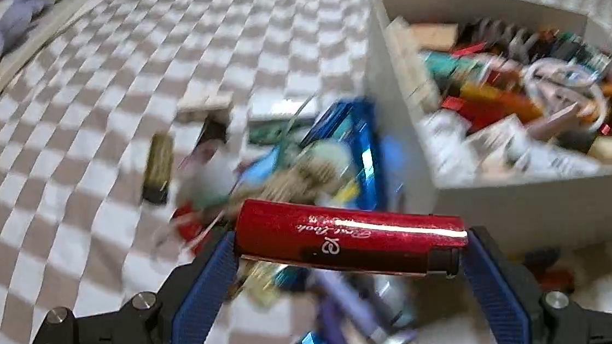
<question>Check this for me: is the red lighter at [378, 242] narrower than 0.9 centimetres?</question>
<answer>Nope</answer>
<question>Which horizontal direction does the white box at [528, 213] take toward the red lighter in this image, right or left?</question>
<answer>Left</answer>
<question>Would getting the white box at [528, 213] to the red lighter involve moving it closer to the camera or farther from the camera?</question>
<answer>Closer</answer>
